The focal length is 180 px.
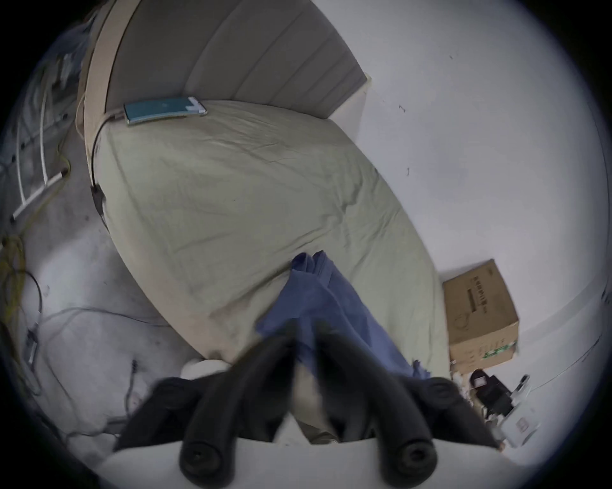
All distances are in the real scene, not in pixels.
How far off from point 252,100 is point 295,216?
41.0 cm

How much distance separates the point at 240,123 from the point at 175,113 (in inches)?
5.89

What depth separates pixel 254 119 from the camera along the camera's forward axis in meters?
0.365

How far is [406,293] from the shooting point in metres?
0.496

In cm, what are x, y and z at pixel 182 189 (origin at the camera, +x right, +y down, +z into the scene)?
(-15.0, -6.8, 18.1)

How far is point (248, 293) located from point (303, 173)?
29.4cm

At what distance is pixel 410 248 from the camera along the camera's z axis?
745mm

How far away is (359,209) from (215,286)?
440 mm

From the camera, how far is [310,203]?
13.74 inches

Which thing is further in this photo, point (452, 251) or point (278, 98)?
point (452, 251)

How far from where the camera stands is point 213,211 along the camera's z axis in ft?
0.656

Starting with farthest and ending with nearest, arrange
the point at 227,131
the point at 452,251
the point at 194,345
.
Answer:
the point at 452,251
the point at 227,131
the point at 194,345

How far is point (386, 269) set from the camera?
45.8 centimetres

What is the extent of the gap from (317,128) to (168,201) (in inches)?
26.89

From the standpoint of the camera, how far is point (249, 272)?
200 mm

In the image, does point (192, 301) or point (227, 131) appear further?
point (227, 131)

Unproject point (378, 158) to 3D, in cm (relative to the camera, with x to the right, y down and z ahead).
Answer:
(45.5, -54.5, 100.0)

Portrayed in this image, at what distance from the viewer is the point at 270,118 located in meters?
0.420

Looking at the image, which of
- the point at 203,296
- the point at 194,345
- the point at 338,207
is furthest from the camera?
the point at 338,207

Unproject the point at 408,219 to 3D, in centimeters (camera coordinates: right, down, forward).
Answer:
(63.8, -16.0, 101.7)

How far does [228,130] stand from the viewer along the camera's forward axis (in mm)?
282

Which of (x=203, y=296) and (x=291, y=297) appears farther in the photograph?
(x=291, y=297)

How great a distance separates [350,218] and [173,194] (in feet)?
1.223
